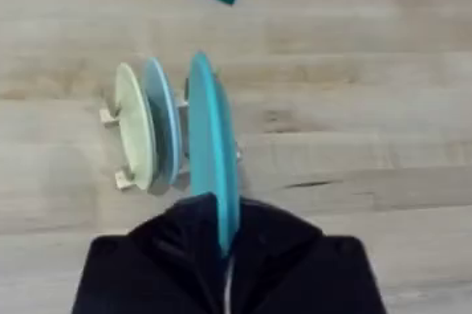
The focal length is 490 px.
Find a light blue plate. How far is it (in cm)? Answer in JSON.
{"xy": [158, 92], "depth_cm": 40.4}
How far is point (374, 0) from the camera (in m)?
0.571
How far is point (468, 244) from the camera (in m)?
0.518
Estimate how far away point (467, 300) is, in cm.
50.5
